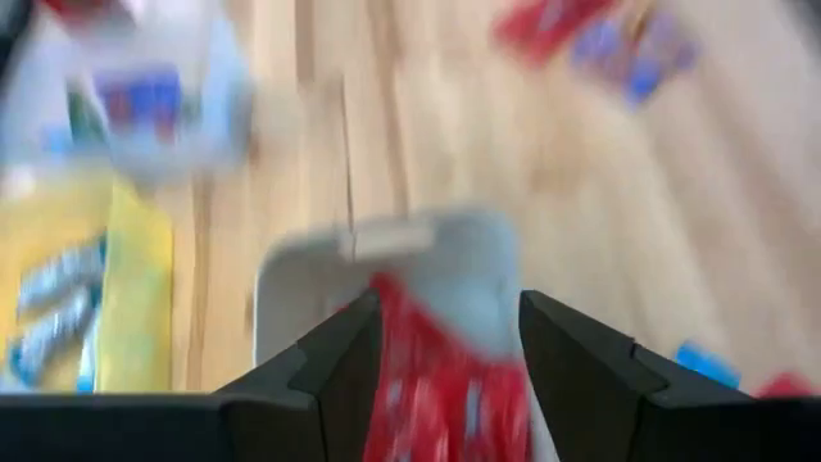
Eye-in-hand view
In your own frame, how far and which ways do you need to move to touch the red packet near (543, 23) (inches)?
right: 3.8 / up: 4.1 / forward: 11.5
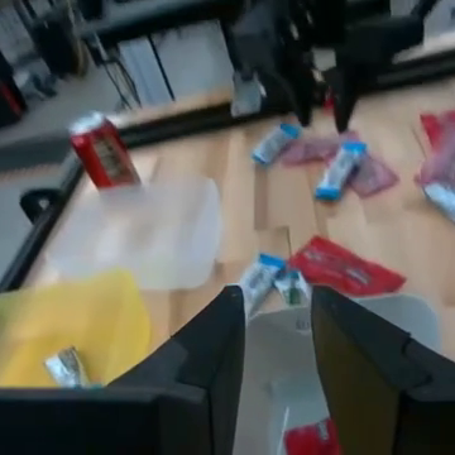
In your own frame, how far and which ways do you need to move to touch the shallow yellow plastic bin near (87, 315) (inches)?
left: 7.0 / down: 7.2 / forward: 11.4
